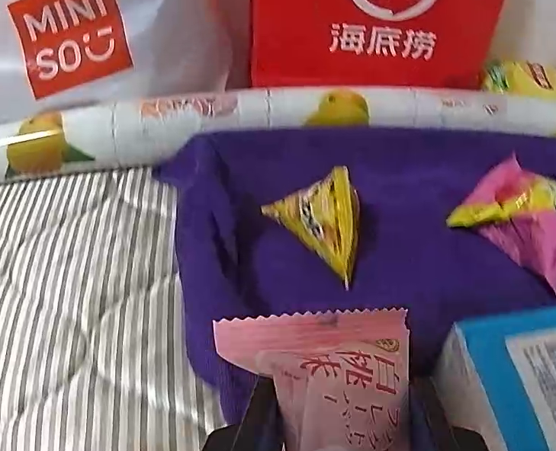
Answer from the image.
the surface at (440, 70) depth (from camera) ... 16 in.
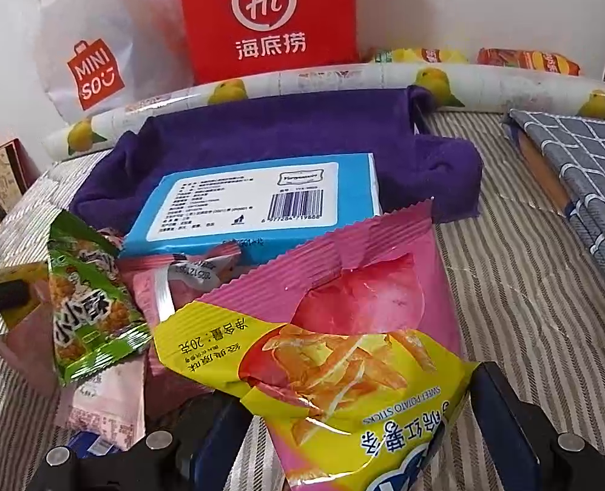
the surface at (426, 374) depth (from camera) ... 3 in.
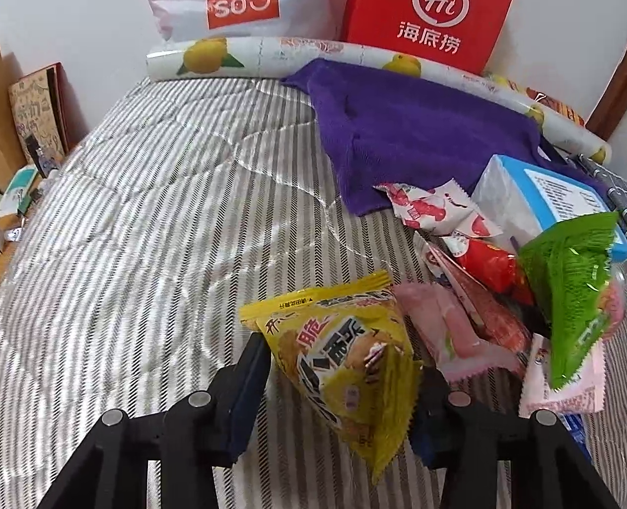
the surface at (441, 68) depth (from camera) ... 13 in.
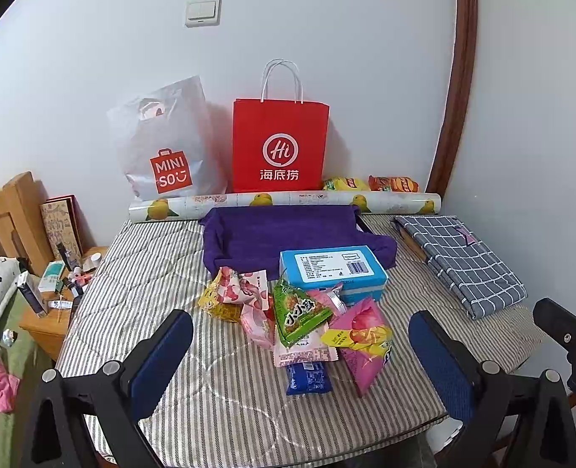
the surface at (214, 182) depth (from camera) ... 24 in.
